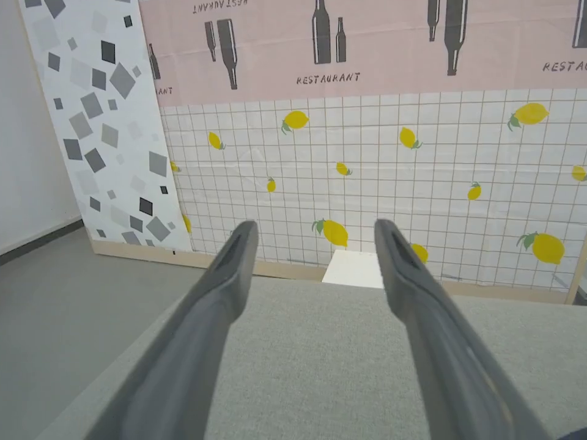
What is the distance between the camera and the spot at pixel (90, 194)? No need to be exact.
Answer:
approx. 1265 mm
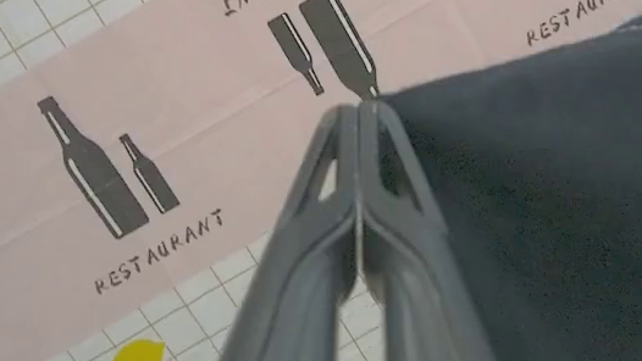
What is the distance between the camera and the spot at pixel (375, 77)? No need to be exact.
Answer:
approx. 701 mm
